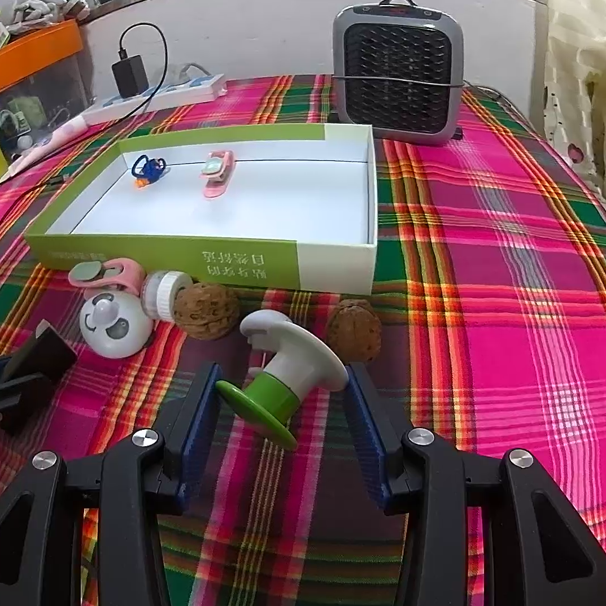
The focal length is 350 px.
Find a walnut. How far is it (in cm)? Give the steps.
Location: (206, 310)
Endpoints: (174, 311), (239, 311)
Size in pixels = 239 - 174 = 65 px
True size ≈ 3.1 cm
Distance from the camera = focal length · true size / size in pixels = 350 · 3.1 / 65 = 16.7 cm
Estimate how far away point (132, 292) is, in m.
0.185
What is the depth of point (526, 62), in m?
0.427
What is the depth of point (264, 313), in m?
0.147
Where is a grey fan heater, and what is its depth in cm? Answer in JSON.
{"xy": [398, 56], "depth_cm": 23.1}
